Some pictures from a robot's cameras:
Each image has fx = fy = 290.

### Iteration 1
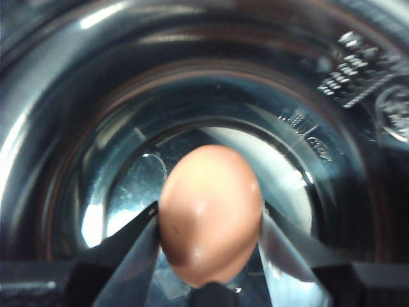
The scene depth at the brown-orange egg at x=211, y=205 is 10 cm.
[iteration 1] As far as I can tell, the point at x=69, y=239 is 17 cm from the camera.

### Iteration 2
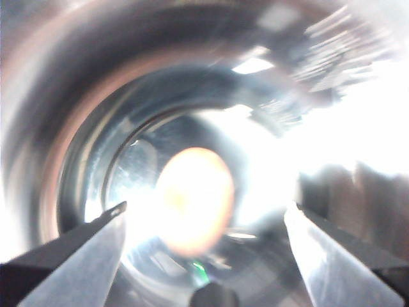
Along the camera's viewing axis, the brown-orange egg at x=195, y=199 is 21 cm out.
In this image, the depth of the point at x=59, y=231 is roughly 18 cm.
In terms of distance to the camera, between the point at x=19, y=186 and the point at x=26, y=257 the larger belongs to the point at x=19, y=186.
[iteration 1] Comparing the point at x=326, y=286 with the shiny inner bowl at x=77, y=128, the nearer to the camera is the point at x=326, y=286.

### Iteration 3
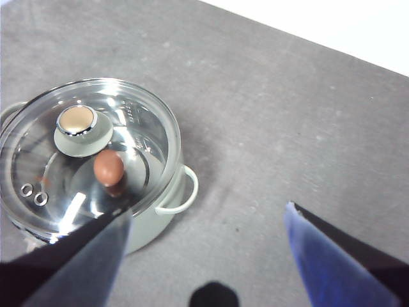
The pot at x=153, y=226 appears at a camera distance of 39 cm.

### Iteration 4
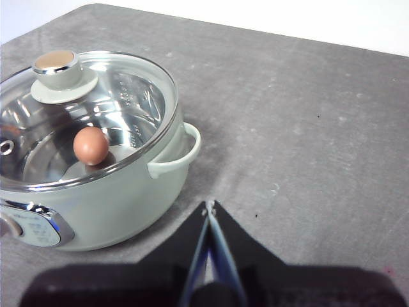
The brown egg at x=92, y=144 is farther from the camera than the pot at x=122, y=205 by 6 cm.
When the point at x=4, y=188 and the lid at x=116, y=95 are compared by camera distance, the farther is the lid at x=116, y=95.
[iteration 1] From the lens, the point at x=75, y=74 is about 13 cm away.

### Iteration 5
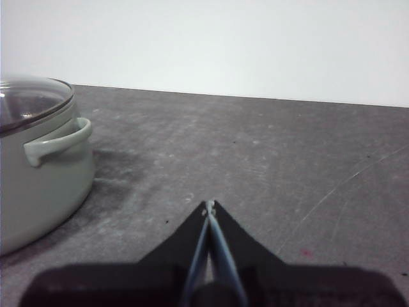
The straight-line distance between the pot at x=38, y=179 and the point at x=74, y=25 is 71 cm.
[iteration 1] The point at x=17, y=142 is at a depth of 13 cm.
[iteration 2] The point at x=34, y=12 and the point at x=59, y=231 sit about 12 cm from each other.
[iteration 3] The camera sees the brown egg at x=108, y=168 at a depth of 42 cm.
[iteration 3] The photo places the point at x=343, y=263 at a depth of 9 cm.
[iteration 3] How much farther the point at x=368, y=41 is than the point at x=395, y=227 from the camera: 18 cm.
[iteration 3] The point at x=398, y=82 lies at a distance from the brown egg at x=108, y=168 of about 65 cm.
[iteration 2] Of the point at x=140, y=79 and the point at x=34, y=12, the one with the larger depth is the point at x=140, y=79.
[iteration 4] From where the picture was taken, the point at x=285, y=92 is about 56 cm away.
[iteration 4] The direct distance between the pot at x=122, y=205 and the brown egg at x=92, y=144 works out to 11 cm.
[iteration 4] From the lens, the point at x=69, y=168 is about 41 cm away.
